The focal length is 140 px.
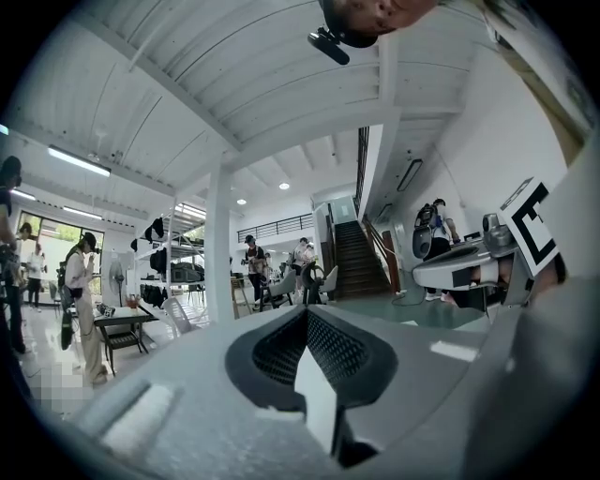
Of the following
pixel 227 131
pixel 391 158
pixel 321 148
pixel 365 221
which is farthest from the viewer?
pixel 321 148

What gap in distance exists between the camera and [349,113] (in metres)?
1.248

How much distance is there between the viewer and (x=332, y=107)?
131.9 cm

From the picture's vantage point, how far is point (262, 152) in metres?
1.663

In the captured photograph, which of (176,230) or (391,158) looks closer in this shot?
(176,230)

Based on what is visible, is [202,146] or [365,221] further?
[365,221]

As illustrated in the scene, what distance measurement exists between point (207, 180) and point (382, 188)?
3987 millimetres

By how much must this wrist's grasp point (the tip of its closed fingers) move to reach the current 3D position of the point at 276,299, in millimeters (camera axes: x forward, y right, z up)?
(1469, -312, -712)

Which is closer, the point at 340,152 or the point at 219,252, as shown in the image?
the point at 219,252

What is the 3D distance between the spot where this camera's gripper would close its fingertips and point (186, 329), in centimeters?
154.0

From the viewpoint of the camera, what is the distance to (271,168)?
595.0cm

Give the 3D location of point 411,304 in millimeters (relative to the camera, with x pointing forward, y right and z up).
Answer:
(1667, 1627, -1027)

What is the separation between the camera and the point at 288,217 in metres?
7.066

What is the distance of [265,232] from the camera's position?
692.8cm

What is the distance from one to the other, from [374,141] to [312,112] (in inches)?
43.05

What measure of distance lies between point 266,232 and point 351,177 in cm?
514.1

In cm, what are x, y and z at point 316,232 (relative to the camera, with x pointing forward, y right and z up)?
(312.2, 32.9, 5.4)

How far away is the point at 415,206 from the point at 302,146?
4703 millimetres

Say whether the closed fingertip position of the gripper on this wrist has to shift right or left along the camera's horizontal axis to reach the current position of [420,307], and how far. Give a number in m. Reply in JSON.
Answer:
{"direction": "right", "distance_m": 1.587}

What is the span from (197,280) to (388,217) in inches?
240.59

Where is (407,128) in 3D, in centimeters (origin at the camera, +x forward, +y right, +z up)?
(153.5, 160.8, 162.4)

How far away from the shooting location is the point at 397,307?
172.2 centimetres

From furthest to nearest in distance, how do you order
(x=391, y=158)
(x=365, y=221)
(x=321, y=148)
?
(x=321, y=148) → (x=365, y=221) → (x=391, y=158)

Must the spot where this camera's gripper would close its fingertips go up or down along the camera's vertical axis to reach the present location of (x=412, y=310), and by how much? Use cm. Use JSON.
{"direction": "down", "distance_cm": 94.7}

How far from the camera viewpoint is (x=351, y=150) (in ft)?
18.146

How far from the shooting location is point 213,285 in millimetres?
1390

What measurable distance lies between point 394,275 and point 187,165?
4.426m
